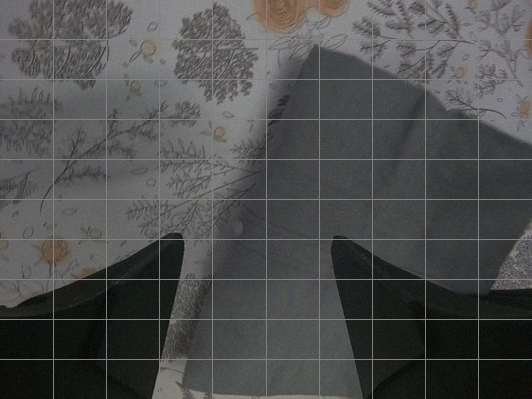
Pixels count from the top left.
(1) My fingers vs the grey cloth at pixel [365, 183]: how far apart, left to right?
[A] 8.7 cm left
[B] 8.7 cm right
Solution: B
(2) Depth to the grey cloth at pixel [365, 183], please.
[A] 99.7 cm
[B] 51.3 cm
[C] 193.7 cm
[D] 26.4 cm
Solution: D
